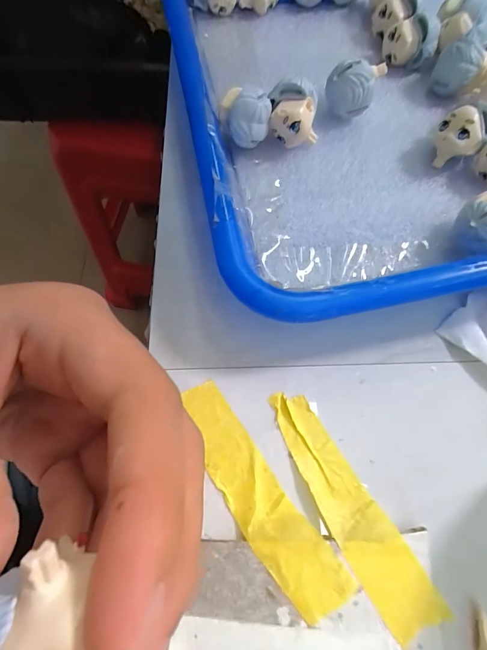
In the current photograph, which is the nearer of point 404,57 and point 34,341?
point 34,341

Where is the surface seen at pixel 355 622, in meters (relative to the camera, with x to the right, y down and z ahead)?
(0.035, 0.092, 0.105)

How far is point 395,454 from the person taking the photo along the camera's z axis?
127 mm

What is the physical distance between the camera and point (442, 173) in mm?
171

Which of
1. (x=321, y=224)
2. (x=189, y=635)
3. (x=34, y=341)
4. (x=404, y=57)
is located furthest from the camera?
(x=404, y=57)

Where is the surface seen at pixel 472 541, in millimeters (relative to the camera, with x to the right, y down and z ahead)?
(79, 75, 117)

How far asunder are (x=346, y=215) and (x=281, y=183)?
0.113 ft

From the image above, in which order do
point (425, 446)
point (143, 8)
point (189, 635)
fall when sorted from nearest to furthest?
point (189, 635) < point (425, 446) < point (143, 8)

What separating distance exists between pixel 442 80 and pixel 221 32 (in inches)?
5.60

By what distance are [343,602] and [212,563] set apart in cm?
4.3

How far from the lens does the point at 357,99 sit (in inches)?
6.40

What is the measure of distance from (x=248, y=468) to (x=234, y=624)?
44 millimetres

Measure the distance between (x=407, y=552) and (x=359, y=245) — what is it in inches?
4.58

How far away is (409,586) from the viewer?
0.360 ft

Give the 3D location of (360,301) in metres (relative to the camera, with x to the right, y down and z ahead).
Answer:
(0.041, -0.008, 0.120)

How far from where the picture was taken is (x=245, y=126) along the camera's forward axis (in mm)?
155

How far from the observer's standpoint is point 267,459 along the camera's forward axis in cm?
12.6

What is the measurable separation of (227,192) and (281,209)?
0.113ft

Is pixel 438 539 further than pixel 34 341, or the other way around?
pixel 438 539

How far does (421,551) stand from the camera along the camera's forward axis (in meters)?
0.113

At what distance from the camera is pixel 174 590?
2.62 inches

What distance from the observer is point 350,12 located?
219mm

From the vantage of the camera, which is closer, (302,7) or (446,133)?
(446,133)
